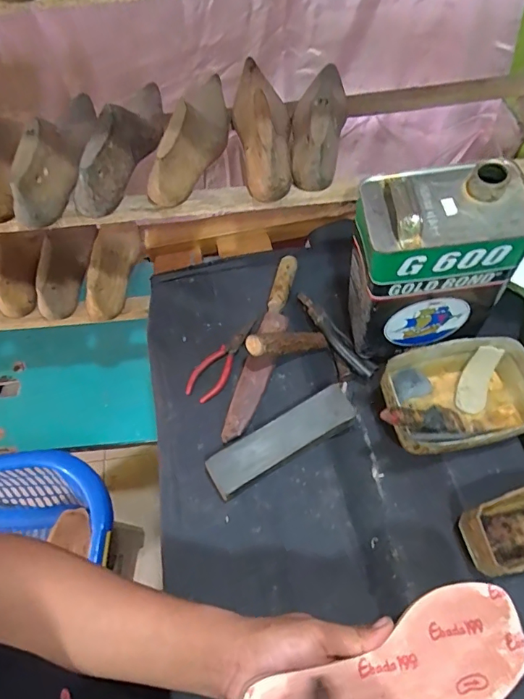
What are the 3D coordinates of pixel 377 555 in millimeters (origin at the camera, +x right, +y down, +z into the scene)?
(140, 250, 562)

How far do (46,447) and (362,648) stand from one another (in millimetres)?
729

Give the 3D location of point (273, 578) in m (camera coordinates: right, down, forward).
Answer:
(0.013, 0.263, 0.532)

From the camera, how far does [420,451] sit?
21.41 inches

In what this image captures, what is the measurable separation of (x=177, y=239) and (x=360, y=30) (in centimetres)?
57.1

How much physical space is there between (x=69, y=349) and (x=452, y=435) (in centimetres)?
79.5

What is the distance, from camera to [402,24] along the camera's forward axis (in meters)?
0.88

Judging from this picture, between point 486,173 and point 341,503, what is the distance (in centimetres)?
40.3

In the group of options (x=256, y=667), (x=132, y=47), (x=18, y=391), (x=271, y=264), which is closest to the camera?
(x=256, y=667)

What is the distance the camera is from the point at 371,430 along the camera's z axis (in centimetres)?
64.8

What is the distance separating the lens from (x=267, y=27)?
894 millimetres

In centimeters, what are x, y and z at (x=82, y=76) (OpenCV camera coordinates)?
(-33.5, -50.9, 86.3)

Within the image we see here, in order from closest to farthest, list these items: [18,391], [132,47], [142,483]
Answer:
[132,47] → [18,391] → [142,483]

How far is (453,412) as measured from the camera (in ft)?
1.95

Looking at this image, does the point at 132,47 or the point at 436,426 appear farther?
the point at 132,47

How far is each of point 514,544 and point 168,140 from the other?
60.2 centimetres

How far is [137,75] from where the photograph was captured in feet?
2.94

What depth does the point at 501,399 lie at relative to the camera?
1.988 feet

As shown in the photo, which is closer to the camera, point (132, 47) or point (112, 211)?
point (112, 211)

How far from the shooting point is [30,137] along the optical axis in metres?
0.53

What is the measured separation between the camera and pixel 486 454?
578 millimetres

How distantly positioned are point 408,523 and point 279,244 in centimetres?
49.6

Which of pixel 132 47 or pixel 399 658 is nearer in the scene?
pixel 399 658
